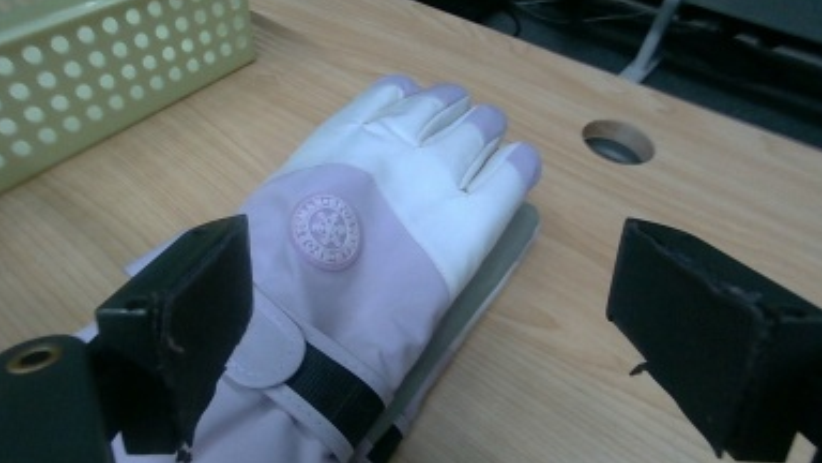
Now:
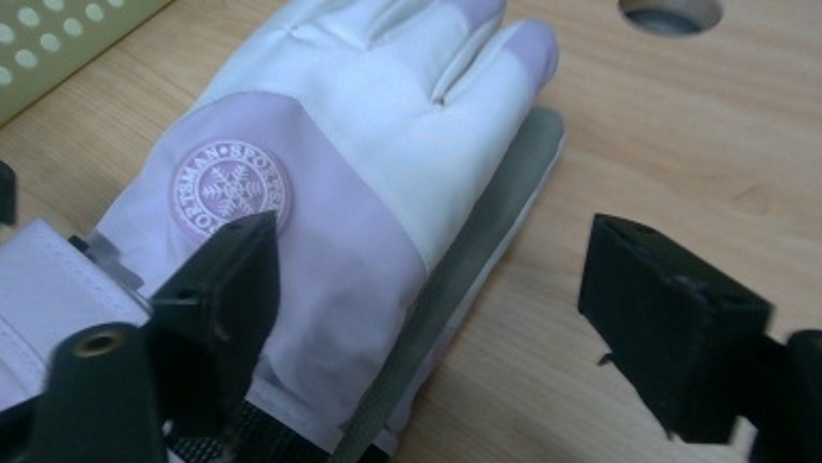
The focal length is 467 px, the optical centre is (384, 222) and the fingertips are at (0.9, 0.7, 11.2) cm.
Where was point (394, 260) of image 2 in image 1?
[431, 289]
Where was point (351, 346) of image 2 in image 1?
[401, 340]
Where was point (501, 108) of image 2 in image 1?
[504, 201]
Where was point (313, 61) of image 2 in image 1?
[382, 149]
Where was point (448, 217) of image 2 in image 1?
[467, 266]
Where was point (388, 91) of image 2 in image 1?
[431, 177]
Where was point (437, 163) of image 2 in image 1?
[461, 230]
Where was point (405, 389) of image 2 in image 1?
[418, 390]
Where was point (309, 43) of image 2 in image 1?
[378, 137]
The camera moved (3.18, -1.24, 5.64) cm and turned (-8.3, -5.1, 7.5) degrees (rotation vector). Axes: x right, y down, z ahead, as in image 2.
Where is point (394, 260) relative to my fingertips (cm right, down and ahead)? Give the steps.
Same point in image 1: (431, 289)
Lens distortion: small
Without the rotation = (431, 289) rotated by (8.3, 5.1, -7.5) degrees = (477, 212)
Shift in x = 477 - 394 = 83 px
Pixels from centre = 477 - 384 = 93 px
Depth = (focal length * move right - pixels from centre * move ahead) / shift = (467 * 3.18 - 93 * 5.64) / 83 = (1485.06 - 524.52) / 83 = 960.54 / 83 = 11.6 cm
Right of the camera = (x - centre x) * depth / focal length = (394 - 384) * 11.6 / 467 = 0.2 cm
Down from the camera = (y - centre y) * depth / focal length = (260 - 222) * 11.6 / 467 = 0.9 cm
Offset = (right, down, depth) - fingertips = (0.2, 0.9, 11.6) - (0.9, 0.7, 11.2) = (-0.7, 0.2, 0.4) cm
If I closed now, would that point be between the fingertips? yes
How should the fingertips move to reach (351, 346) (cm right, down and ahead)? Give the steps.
Same point in image 1: (401, 340)
Lens distortion: small
Without the rotation = (401, 340) rotated by (8.3, 5.1, -7.5) degrees = (453, 265)
Shift in x = 453 - 351 = 102 px
Pixels from centre = 453 - 384 = 69 px
Depth = (focal length * move right - pixels from centre * move ahead) / shift = (467 * 3.18 - 69 * 5.64) / 102 = (1485.06 - 389.16) / 102 = 1095.9 / 102 = 10.7 cm
Right of the camera = (x - centre x) * depth / focal length = (351 - 384) * 10.7 / 467 = -0.8 cm
Down from the camera = (y - centre y) * depth / focal length = (346 - 222) * 10.7 / 467 = 2.8 cm
Offset = (right, down, depth) - fingertips = (-0.8, 2.8, 10.7) - (0.9, 0.7, 11.2) = (-1.7, 2.1, -0.5) cm
If I closed now, would that point be between the fingertips? no
